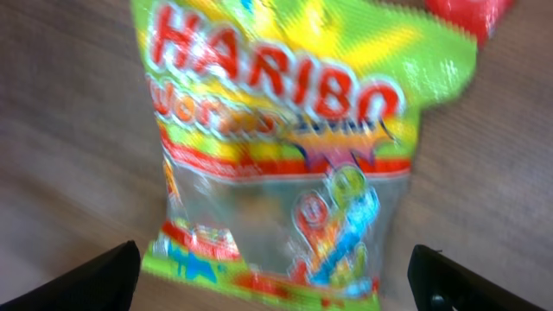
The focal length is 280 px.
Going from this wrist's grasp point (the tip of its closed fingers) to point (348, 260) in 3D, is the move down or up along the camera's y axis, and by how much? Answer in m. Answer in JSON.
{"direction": "down", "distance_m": 0.019}

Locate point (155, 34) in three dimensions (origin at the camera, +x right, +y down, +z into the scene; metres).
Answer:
(-0.047, -0.048, 0.111)

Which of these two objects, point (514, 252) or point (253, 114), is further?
point (514, 252)

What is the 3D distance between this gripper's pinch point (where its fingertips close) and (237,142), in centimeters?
4.7

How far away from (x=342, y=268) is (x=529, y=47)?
0.132 meters

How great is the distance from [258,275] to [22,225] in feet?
0.628

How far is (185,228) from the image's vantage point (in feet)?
0.520

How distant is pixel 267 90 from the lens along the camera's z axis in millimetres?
112

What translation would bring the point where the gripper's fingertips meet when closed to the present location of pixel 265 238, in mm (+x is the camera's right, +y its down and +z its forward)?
(-4, 7, 44)

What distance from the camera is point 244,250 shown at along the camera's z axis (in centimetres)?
14.8

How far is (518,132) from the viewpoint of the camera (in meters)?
0.135

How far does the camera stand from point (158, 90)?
115 mm

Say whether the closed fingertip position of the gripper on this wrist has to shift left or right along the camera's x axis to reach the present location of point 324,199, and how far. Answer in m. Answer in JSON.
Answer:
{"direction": "right", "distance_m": 0.023}

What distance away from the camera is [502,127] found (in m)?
0.135

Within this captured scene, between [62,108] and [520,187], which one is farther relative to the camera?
[62,108]

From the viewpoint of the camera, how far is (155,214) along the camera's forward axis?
18.6 cm

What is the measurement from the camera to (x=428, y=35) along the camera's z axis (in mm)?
116

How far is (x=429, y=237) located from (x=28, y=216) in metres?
0.276

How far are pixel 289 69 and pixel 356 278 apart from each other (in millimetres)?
111

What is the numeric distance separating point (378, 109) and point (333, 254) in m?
0.073

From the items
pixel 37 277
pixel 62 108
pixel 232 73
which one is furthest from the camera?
pixel 37 277

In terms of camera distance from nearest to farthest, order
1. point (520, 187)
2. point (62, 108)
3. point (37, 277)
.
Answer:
point (520, 187)
point (62, 108)
point (37, 277)

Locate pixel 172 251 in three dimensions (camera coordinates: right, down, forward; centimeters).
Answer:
(-6.0, 5.7, 16.4)

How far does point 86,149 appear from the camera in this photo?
0.585 ft

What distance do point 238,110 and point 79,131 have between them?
12.5cm

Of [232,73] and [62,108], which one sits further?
[62,108]

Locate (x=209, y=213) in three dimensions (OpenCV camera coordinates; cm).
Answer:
(-3.3, 3.0, 14.1)
